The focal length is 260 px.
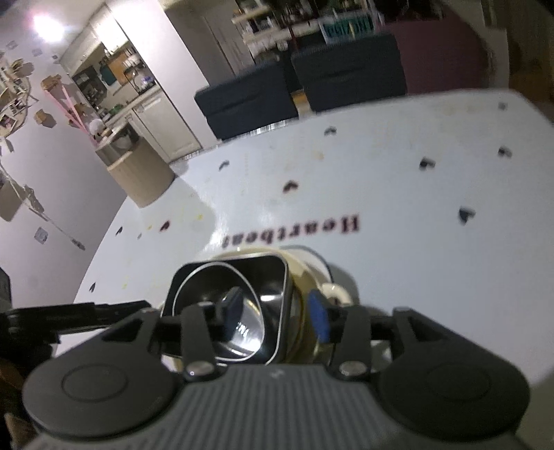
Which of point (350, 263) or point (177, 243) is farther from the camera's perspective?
point (177, 243)

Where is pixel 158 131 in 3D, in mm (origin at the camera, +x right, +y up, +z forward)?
(-1252, 1113, 2276)

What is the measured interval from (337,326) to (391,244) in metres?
0.231

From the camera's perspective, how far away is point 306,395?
0.159 feet

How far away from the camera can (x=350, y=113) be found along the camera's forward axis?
0.500 m

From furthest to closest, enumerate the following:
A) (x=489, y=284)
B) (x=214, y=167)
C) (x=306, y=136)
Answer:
(x=214, y=167) > (x=306, y=136) > (x=489, y=284)

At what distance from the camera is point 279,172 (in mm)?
460

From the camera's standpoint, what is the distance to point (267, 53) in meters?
1.592

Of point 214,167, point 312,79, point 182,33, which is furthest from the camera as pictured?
point 182,33

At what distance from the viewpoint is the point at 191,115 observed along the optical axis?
2050 millimetres

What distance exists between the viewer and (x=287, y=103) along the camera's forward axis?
841 millimetres

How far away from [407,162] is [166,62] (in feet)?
7.150

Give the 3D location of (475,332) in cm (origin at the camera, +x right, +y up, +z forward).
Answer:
(19.1, -9.1, 18.7)

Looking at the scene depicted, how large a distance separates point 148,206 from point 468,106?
0.791 metres

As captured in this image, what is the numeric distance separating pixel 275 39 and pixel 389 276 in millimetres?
1964

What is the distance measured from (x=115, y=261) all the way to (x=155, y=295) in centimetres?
22.3

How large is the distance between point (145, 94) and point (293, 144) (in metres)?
2.273

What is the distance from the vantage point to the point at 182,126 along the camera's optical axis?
219.6 centimetres

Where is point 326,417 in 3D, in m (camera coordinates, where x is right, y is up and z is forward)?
(0.009, -0.035, 0.042)

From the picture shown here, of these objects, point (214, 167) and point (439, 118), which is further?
point (214, 167)

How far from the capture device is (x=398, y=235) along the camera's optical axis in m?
0.289

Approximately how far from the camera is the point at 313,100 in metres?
0.809

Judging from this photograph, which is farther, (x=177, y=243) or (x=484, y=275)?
(x=177, y=243)
